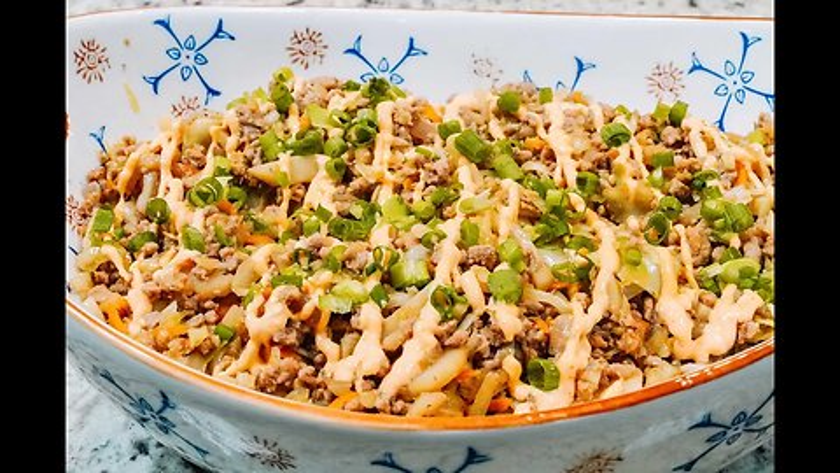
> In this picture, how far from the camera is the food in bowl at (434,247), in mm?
From the lens, the food in bowl at (434,247) is about 523 mm away.
